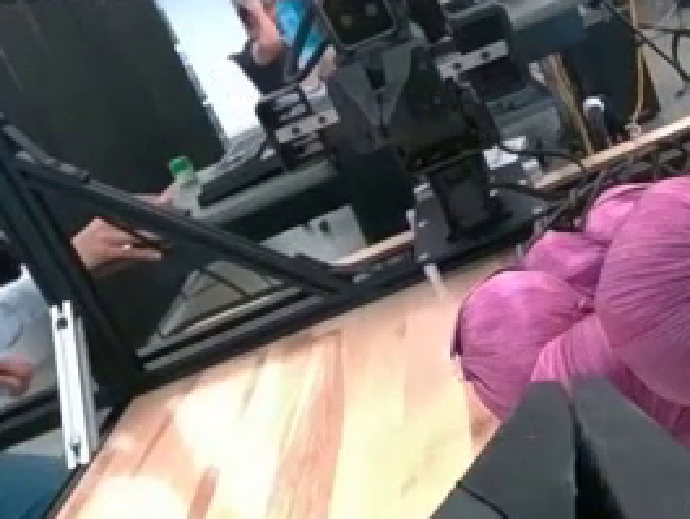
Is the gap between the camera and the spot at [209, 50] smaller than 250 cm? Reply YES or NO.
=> NO
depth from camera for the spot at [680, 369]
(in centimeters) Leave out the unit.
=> 17.1
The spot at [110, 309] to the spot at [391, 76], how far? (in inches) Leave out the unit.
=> 16.2
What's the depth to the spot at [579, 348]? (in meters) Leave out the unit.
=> 0.206
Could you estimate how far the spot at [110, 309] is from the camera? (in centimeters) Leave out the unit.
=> 83.3
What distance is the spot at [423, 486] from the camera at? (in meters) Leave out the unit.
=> 0.457
